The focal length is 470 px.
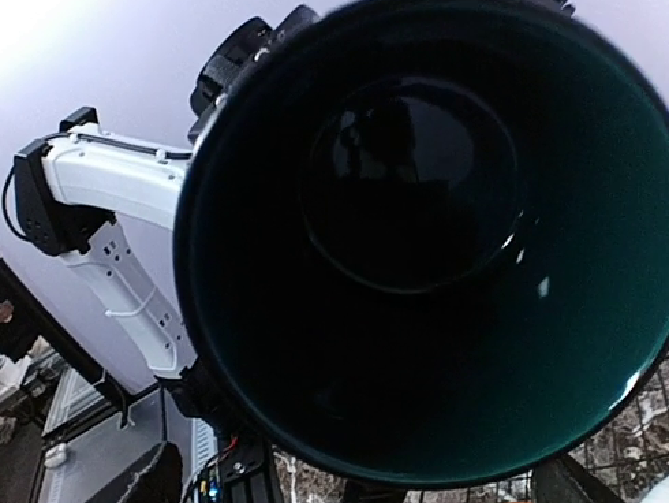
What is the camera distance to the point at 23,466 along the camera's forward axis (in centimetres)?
244.8

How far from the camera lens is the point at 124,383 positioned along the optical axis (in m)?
0.799

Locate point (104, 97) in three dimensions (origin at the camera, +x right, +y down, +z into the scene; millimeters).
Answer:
(-334, -218, 596)

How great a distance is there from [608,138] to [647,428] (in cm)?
38.7

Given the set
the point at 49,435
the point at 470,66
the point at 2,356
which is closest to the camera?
the point at 470,66

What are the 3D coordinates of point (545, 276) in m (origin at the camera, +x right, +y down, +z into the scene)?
(0.052, 0.006, 0.107)

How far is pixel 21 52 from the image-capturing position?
0.532 metres

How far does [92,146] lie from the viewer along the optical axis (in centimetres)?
34.3

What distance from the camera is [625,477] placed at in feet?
1.026

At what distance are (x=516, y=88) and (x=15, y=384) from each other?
1432 mm

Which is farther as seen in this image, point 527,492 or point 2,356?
point 2,356

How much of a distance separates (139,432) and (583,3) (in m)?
1.012

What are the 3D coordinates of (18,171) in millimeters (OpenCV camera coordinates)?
(-281, -68, 347)

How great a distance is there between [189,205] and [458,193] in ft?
0.260

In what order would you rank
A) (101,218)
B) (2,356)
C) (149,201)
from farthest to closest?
(2,356)
(101,218)
(149,201)

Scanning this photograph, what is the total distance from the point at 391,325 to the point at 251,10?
2.006 ft

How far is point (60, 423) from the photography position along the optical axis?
2.875 feet

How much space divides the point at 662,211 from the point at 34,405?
146.3 cm

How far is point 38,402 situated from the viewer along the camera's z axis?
3.648 feet

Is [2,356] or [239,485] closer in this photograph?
[239,485]

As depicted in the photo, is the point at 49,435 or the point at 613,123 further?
the point at 49,435

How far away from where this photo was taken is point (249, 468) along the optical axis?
53.3 cm

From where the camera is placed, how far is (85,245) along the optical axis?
16.25 inches
